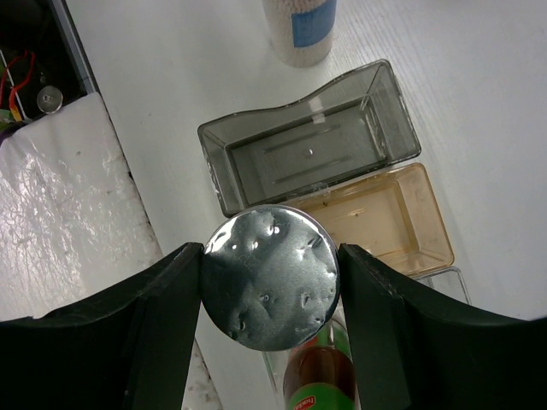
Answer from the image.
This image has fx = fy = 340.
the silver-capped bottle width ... 5 cm.
